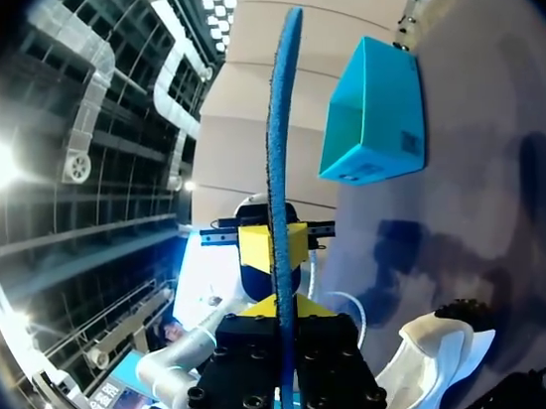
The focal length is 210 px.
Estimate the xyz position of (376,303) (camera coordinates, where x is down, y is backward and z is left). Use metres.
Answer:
(0.225, -0.397, -0.236)

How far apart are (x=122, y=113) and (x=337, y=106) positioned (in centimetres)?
457.7

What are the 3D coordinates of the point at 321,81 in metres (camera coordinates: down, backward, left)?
(-1.265, -1.838, -0.466)

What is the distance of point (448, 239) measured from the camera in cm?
23.0

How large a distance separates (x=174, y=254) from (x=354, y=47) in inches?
257.27

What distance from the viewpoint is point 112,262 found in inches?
142.42

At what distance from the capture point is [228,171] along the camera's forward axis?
1.90 metres

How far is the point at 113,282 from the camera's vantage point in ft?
11.92

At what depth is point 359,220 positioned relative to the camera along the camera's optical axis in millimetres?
611

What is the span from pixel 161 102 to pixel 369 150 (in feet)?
16.42

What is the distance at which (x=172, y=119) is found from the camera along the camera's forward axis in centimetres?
443.0

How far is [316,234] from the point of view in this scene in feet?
0.66

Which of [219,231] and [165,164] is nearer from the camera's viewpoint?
[219,231]

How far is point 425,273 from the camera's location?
0.27m

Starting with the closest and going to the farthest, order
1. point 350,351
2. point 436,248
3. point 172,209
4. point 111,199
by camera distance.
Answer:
point 350,351
point 436,248
point 111,199
point 172,209

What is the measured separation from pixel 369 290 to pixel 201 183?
182.6 centimetres

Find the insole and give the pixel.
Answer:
(283, 152)

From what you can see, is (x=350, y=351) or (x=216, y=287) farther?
(x=216, y=287)
